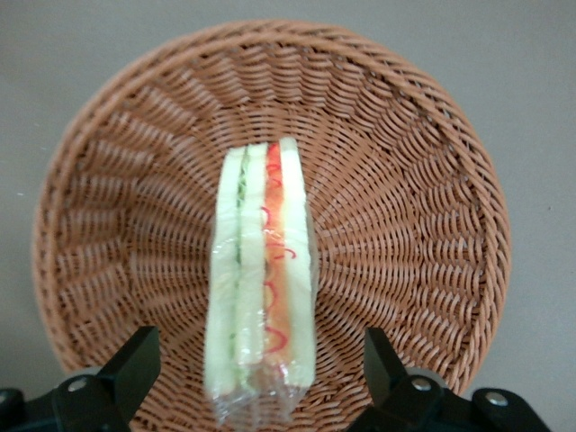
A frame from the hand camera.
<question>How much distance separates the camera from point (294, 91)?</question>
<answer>approximately 23.4 centimeters</answer>
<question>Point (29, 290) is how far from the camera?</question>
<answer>approximately 26.5 centimeters</answer>
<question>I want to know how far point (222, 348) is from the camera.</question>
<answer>approximately 14.6 centimeters</answer>
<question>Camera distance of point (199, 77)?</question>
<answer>approximately 21.3 centimeters</answer>
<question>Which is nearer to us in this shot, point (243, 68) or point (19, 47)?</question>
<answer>point (243, 68)</answer>
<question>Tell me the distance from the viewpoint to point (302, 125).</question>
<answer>approximately 24.3 centimeters</answer>
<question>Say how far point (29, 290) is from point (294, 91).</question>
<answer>approximately 24.8 centimeters</answer>
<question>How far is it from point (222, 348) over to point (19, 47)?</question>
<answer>approximately 26.0 centimeters</answer>
